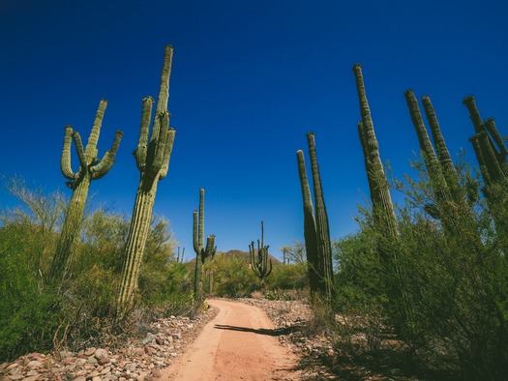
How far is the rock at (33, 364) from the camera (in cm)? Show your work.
Edges: (26, 365), (42, 364)
Physical size ≈ 21.6 cm
Apparent size = √((42 − 26)² + (365 − 364)²) = 16 px
Focal length ≈ 260 px
Distance = focal length × physical size ÷ apparent size = 260 × 21.6 ÷ 16 = 351.0 cm
